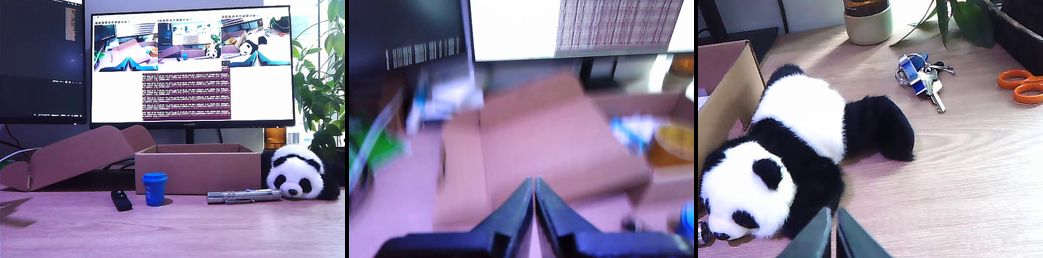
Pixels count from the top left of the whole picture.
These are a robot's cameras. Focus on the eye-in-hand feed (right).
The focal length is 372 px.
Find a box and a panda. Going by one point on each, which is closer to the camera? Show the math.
Box: pixel (711, 134), depth ≈ 33.5 cm
Panda: pixel (794, 160), depth ≈ 27.9 cm
Comparison: 27.9 < 33.5
Closer to the camera: panda
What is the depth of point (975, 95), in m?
0.369
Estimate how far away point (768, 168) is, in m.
0.261
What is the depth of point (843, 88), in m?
0.435
